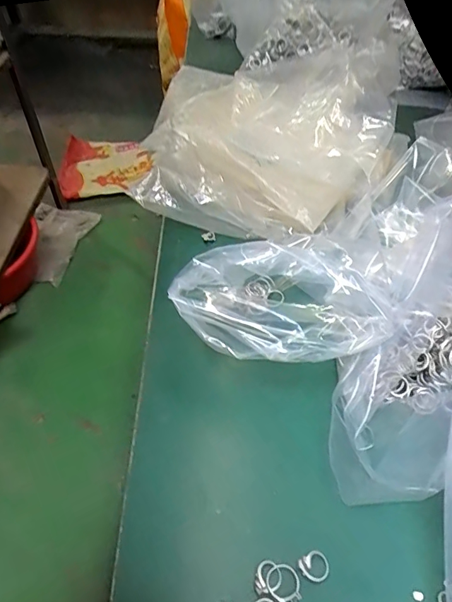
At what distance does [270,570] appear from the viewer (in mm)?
323

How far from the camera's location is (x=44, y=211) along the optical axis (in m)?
1.450

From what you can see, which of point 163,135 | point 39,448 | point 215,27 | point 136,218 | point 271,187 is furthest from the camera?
point 136,218

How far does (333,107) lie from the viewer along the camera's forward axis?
70.3cm

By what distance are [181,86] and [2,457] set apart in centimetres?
96.3

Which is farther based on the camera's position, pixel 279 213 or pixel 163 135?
pixel 163 135

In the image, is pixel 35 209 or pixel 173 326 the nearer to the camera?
pixel 173 326

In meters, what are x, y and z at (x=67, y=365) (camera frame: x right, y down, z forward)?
(-0.423, 0.172, 1.177)

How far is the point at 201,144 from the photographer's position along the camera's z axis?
1.814 ft

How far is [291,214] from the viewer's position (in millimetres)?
533

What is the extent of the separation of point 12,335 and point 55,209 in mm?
443

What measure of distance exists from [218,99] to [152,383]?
52.1 cm

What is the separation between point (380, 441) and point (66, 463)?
0.951m

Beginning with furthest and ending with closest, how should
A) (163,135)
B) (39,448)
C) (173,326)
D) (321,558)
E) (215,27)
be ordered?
(39,448) → (215,27) → (163,135) → (173,326) → (321,558)

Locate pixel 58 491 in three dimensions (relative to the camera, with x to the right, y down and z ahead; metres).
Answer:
(-0.400, 0.455, 1.057)

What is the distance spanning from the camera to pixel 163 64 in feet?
4.396

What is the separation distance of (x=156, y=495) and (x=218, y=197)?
337mm

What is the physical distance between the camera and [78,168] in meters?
1.580

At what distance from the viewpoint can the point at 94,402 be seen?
1.161 metres

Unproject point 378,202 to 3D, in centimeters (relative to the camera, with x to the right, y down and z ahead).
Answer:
(19.4, -12.5, 56.3)

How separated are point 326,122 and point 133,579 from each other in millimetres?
651

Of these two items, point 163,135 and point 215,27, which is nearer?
point 163,135

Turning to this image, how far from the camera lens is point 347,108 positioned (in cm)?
70.0
